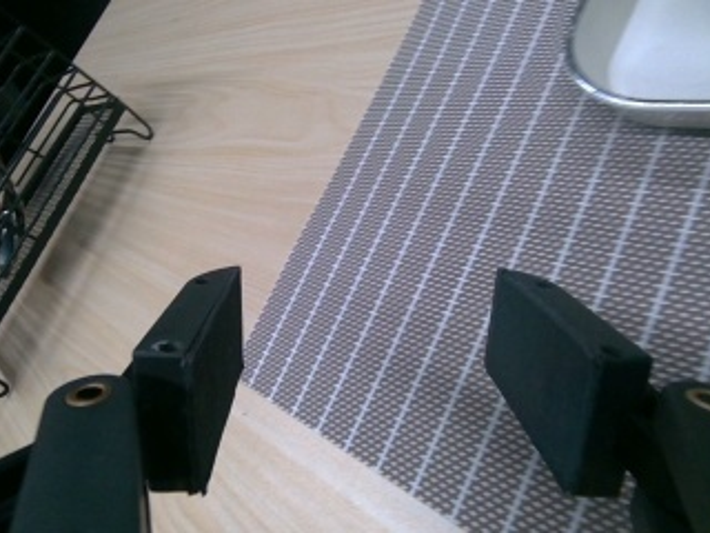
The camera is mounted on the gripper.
I'm trying to tell which is farther from the camera, the spot at pixel column 271, row 272 or the spot at pixel column 209, row 225.
spot at pixel column 209, row 225
I'm trying to tell which is farther from the camera, the spot at pixel column 367, row 118 or the spot at pixel column 271, row 141.
spot at pixel column 271, row 141
I'm trying to tell which is farther from the camera, the spot at pixel column 602, row 194 or the spot at pixel column 391, row 38.
spot at pixel column 391, row 38
What's the depth of the spot at pixel column 313, row 161 in this frame, in centimetres?
22.1
